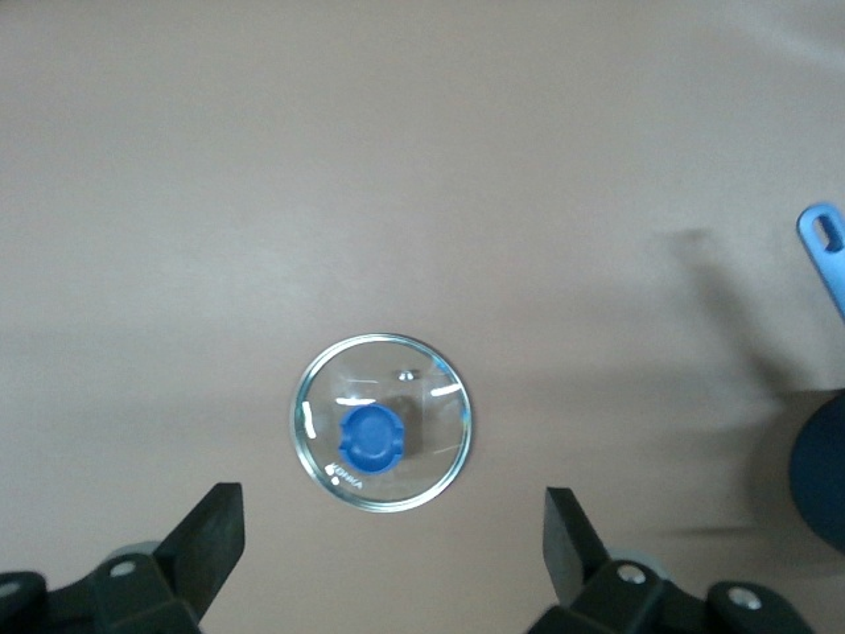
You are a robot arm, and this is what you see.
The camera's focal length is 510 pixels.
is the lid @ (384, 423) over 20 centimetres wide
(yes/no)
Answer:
No.
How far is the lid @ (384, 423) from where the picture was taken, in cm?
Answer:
43.9 centimetres.
